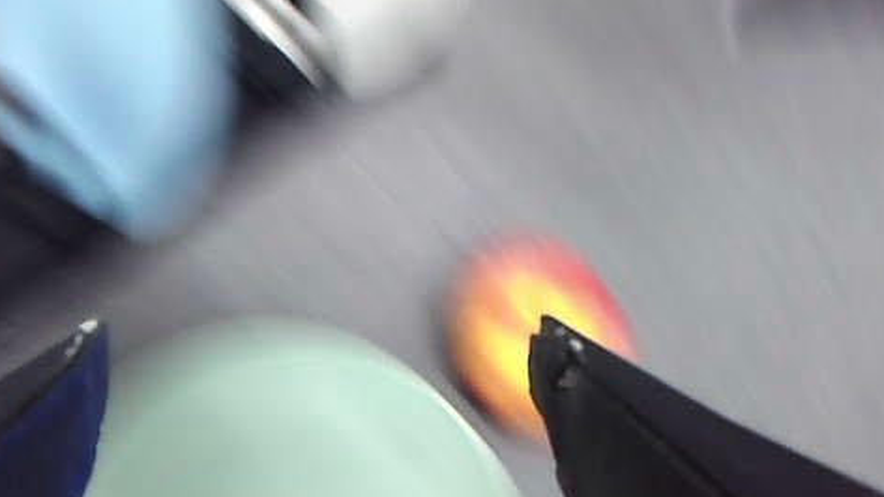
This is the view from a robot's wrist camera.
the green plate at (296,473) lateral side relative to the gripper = left
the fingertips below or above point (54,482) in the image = above
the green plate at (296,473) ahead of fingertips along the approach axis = 7.8 in
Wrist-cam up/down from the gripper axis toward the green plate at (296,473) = down
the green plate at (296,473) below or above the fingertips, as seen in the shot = below
